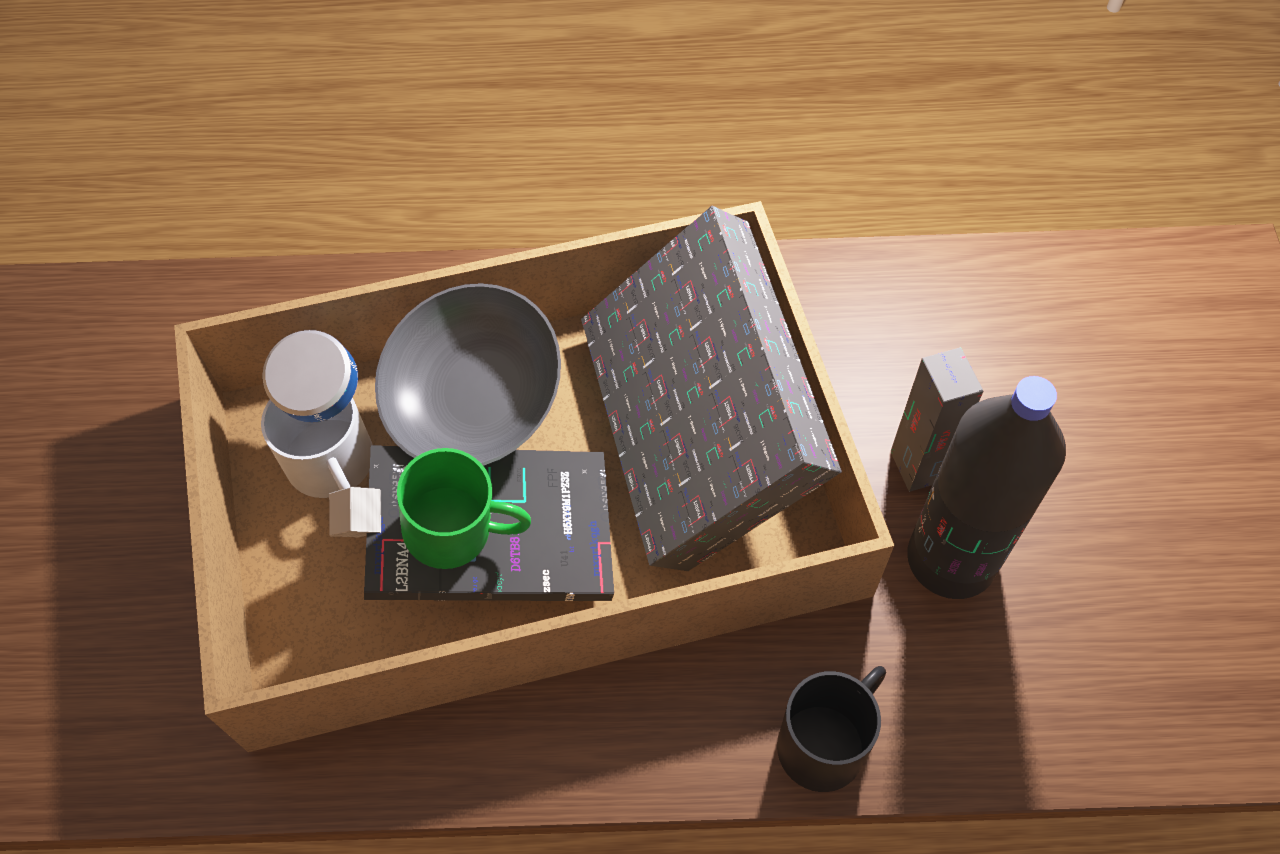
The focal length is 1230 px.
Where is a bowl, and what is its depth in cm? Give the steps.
Position in the image: (468, 373)
Edges: (379, 362), (558, 383)
Size in the image = √((558 - 379)² + (383 - 362)²) = 180 px
Actual size ≈ 18.1 cm
Distance = focal length × actual size / size in the image = 1230 × 18.1 / 180 = 123.7 cm
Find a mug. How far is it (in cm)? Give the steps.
Position in the image: (829, 729)
Edges: (823, 791), (834, 671)
Size in the image = √((834 - 823)² + (791 - 671)²) = 121 px
Actual size ≈ 10.6 cm
Distance = focal length × actual size / size in the image = 1230 × 10.6 / 121 = 107.8 cm
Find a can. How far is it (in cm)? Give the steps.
Position in the image: (310, 376)
Edges: (277, 343), (343, 409)
Size in the image = √((343 - 277)² + (409 - 343)²) = 93 px
Actual size ≈ 9.0 cm
Distance = focal length × actual size / size in the image = 1230 × 9.0 / 93 = 119.0 cm
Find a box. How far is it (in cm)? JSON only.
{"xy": [933, 415], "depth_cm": 111.3}
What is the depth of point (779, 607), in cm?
114.1
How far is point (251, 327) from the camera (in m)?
1.22
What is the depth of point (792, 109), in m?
2.48
